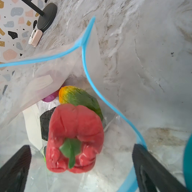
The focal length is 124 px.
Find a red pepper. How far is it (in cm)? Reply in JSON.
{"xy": [74, 135], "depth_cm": 11.9}
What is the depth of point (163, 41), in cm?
19.0
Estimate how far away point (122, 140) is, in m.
0.187
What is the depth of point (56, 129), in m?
0.117
